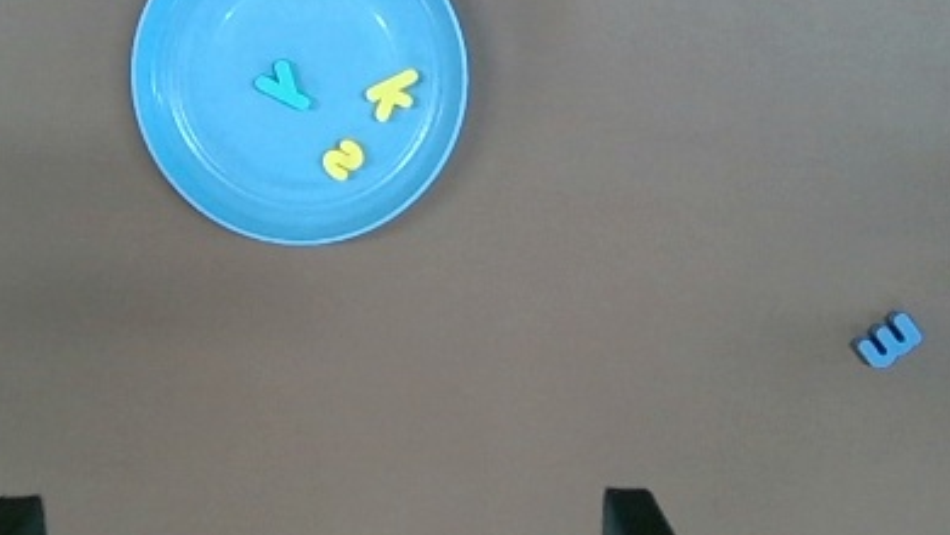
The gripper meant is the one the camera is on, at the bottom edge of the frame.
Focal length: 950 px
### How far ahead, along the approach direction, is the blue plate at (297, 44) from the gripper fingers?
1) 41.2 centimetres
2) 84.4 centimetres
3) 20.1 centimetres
1

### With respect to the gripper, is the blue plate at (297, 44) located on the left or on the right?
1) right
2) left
2

